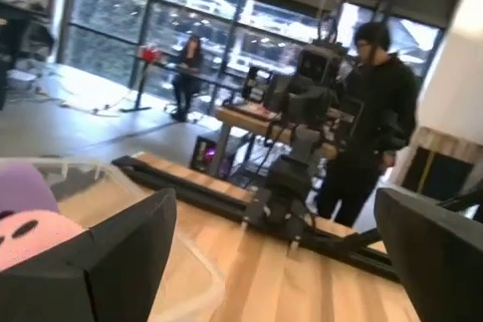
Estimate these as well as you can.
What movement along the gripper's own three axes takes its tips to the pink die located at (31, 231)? 153 millimetres to the left, 68 millimetres down and 79 millimetres forward.
